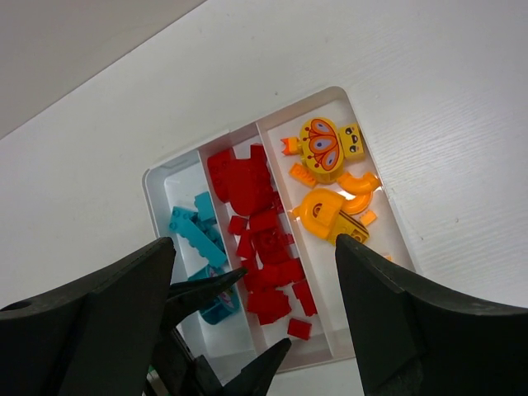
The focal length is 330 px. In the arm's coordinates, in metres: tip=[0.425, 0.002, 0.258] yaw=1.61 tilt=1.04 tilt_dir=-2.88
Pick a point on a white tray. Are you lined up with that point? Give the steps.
White tray: pixel (232, 342)
Going straight down, the gripper lands at: (329, 241)
Offset right in the picture ≈ -0.128 m
Offset up in the picture ≈ -0.119 m
Picture right, in the arm's axes = (cos(yaw), sin(yaw)) = (cos(1.61), sin(1.61)) = (-0.039, 0.999)
Picture up, in the arm's axes = (-sin(yaw), cos(yaw)) = (-0.999, -0.039)
Move = offset right · picture right + offset up · picture up = -0.128 · (-0.039, 0.999) + (-0.119) · (-0.999, -0.039) = (0.124, -0.123) m
Goal = tip + move = (0.425, 0.002) + (0.124, -0.123) = (0.549, -0.121) m
Length of the move = √(0.124² + (-0.123)²) = 0.175 m
Lined up (within 0.02 m)? 0.175 ≥ 0.02, so no
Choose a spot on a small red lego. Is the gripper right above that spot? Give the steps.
Small red lego: pixel (299, 329)
Going straight down, the gripper lands at: (329, 241)
Offset right in the picture ≈ -0.041 m
Offset up in the picture ≈ -0.094 m
Picture right, in the arm's axes = (cos(yaw), sin(yaw)) = (cos(1.61), sin(1.61)) = (-0.039, 0.999)
Picture up, in the arm's axes = (-sin(yaw), cos(yaw)) = (-0.999, -0.039)
Move = offset right · picture right + offset up · picture up = -0.041 · (-0.039, 0.999) + (-0.094) · (-0.999, -0.039) = (0.096, -0.037) m
Goal = tip + move = (0.425, 0.002) + (0.096, -0.037) = (0.521, -0.035) m
Length of the move = √(0.096² + (-0.037)²) = 0.103 m
Lined up (within 0.02 m)? 0.103 ≥ 0.02, so no
